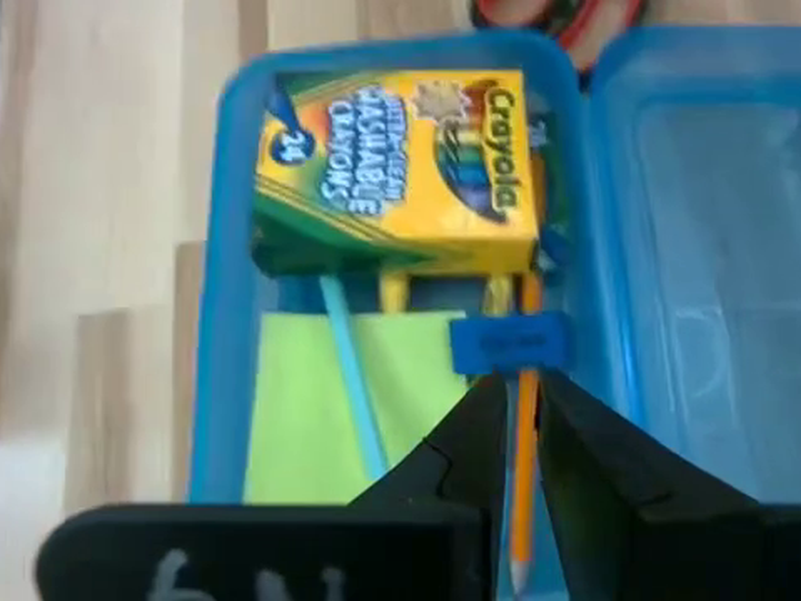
[request] Is the teal pen further left than the gripper is?
[reply] Yes
[request] Describe the move, relative to the hand, that would put the fingertips at the yellow-green crayon box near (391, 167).
[reply] 38 millimeters to the left; 34 millimeters up; 93 millimeters forward
[request] Checking: how far is the teal pen from my camera right now?
[reply] ~188 millimeters
[request] How far must the fingertips go to be at the orange pencil?
[reply] ~94 millimeters
[request] Tell me how much farther the gripper must advance to line up with the small blue eraser.
[reply] ~80 millimeters
